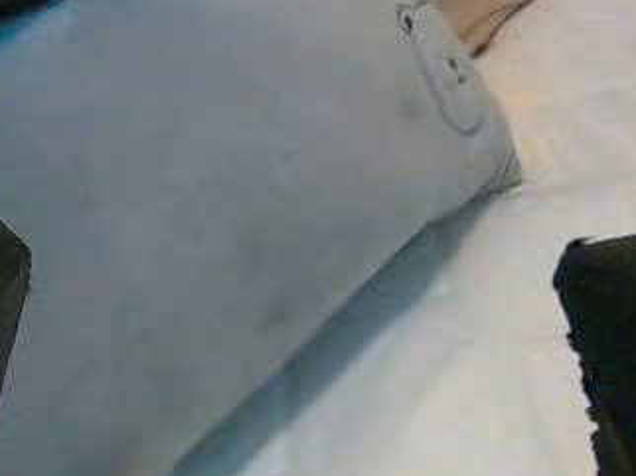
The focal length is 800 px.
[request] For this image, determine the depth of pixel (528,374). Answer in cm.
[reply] Around 36.9 cm
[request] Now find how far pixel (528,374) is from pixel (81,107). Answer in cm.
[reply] Around 22.4 cm
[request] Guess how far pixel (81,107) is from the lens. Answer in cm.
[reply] Around 30.4 cm
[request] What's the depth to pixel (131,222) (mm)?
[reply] Around 309 mm
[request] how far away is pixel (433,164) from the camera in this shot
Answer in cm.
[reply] Around 42.3 cm
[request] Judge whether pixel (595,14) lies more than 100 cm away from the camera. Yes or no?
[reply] No
